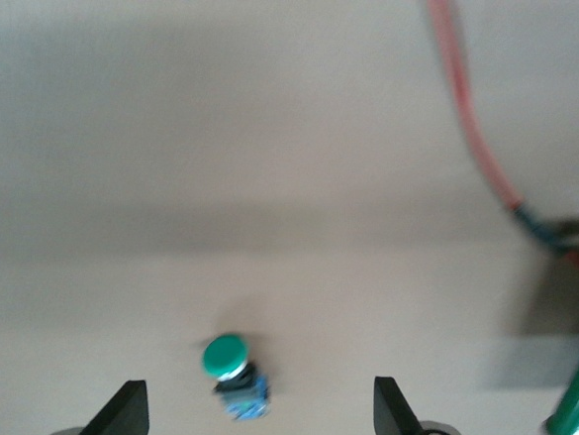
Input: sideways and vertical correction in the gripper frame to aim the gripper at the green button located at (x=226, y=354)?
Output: 4.0 centimetres left, 4.2 centimetres down
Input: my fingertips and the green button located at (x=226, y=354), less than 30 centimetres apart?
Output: Yes
